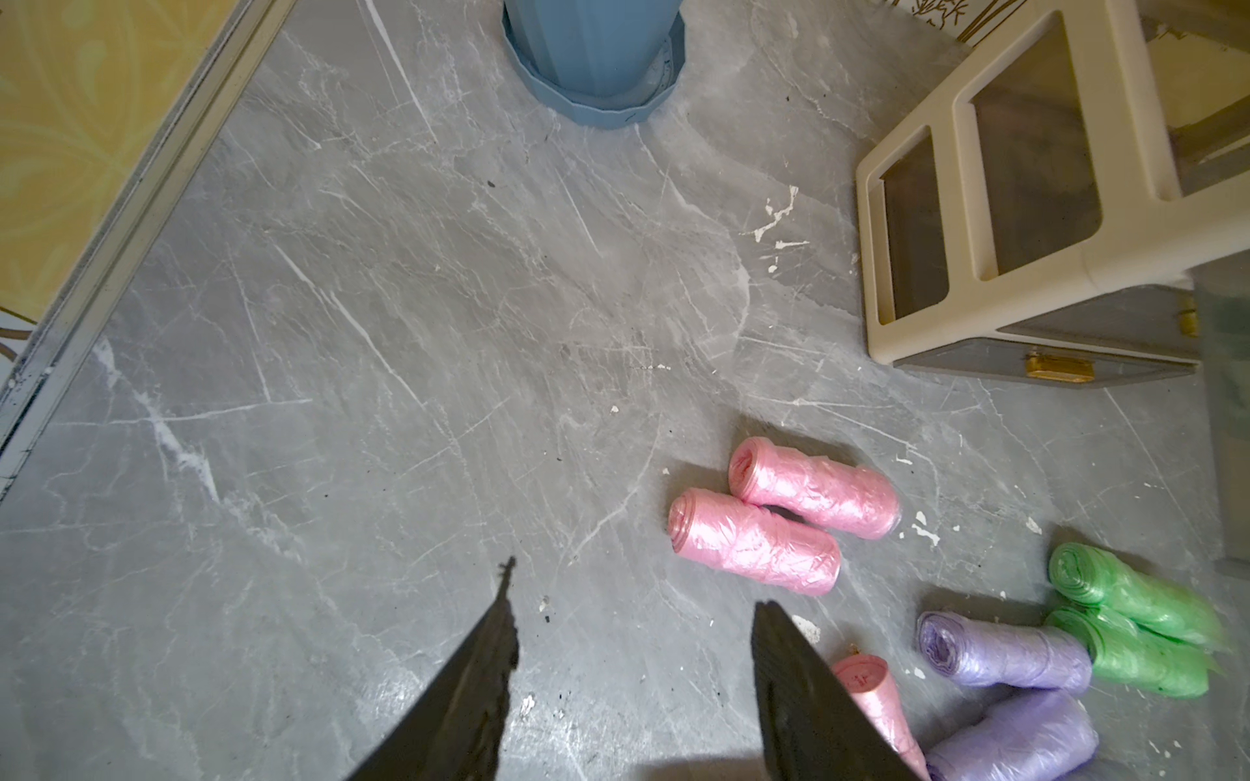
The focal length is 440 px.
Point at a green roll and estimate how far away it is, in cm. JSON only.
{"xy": [1143, 660], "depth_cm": 28.8}
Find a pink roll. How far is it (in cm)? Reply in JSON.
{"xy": [726, 535], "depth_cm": 24.8}
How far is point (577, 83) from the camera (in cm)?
29.6
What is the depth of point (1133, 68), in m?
0.187
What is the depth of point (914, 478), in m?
0.318
